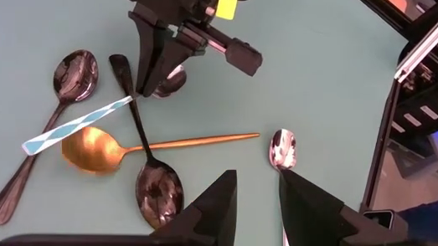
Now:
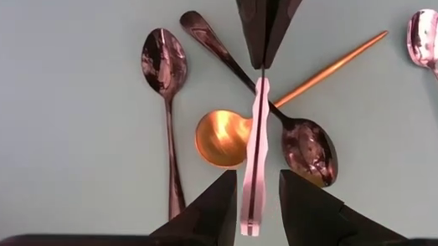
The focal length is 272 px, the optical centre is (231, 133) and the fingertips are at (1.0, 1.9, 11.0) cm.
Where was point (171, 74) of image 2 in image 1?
[77, 84]
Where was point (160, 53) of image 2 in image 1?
[77, 62]
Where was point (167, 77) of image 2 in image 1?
[72, 83]
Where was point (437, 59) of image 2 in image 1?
[285, 166]
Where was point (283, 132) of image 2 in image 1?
[144, 168]
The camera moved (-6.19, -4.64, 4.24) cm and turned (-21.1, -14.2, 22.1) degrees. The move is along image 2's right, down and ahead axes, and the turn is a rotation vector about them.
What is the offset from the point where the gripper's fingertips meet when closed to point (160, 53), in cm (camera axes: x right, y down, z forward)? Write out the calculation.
Match in image 1: (77, 62)
Lens distortion: small
Without the rotation = (77, 62) rotated by (21.1, 14.2, -22.1) degrees = (108, 14)
Shift in x = 108 − 160 = -52 px
Pixels from centre = 108 − 231 = -123 px
Depth = (focal length × move right − pixels from centre × move ahead) ÷ shift = (272 × (-6.19) − (-123) × 4.24) ÷ (-52) = (-1683.68 − (-521.52)) ÷ (-52) = -1162.16 ÷ (-52) = 22.3 cm
Right of the camera = (x − centre x) × depth ÷ focal length = (160 − 231) × 22.3 ÷ 272 = -5.8 cm
Down from the camera = (y − centre y) × depth ÷ focal length = (53 − 133) × 22.3 ÷ 272 = -6.6 cm
Offset = (right, down, depth) − fingertips = (-5.8, -6.6, 22.3) − (1.0, 1.9, 11.0) = (-6.8, -8.5, 11.3) cm
If I closed now, would that point be between the fingertips? no
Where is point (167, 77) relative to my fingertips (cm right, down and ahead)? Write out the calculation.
Match in image 1: (72, 83)
Lens distortion: small
Without the rotation = (72, 83) rotated by (21.1, 14.2, -22.1) degrees = (116, 36)
Shift in x = 116 − 167 = -51 px
Pixels from centre = 116 − 231 = -115 px
Depth = (focal length × move right − pixels from centre × move ahead) ÷ shift = (272 × (-6.19) − (-115) × 4.24) ÷ (-51) = (-1683.68 − (-487.6)) ÷ (-51) = -1196.08 ÷ (-51) = 23.5 cm
Right of the camera = (x − centre x) × depth ÷ focal length = (167 − 231) × 23.5 ÷ 272 = -5.5 cm
Down from the camera = (y − centre y) × depth ÷ focal length = (77 − 133) × 23.5 ÷ 272 = -4.8 cm
Offset = (right, down, depth) − fingertips = (-5.5, -4.8, 23.5) − (1.0, 1.9, 11.0) = (-6.5, -6.7, 12.5) cm
If I closed now, would that point be between the fingertips? no
